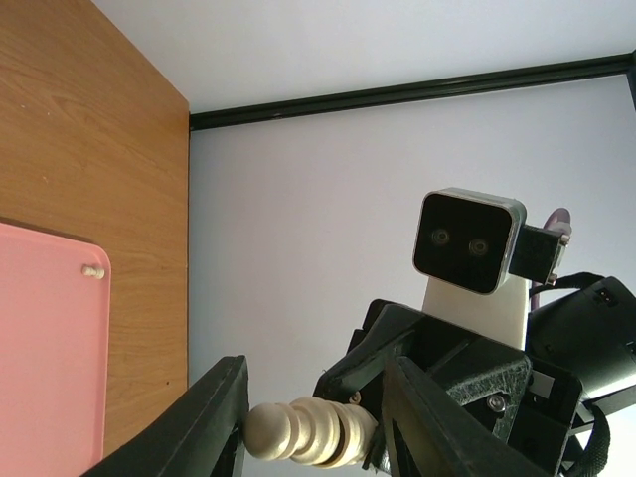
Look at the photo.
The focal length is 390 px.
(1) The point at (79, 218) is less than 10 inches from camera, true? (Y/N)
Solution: N
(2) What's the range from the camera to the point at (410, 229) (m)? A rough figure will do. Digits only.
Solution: 0.82
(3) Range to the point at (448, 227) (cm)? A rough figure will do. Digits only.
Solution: 18
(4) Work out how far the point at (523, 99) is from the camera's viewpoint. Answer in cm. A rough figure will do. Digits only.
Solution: 81
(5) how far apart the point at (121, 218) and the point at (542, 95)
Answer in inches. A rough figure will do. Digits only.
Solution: 33
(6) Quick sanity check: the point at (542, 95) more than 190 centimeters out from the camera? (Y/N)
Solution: N
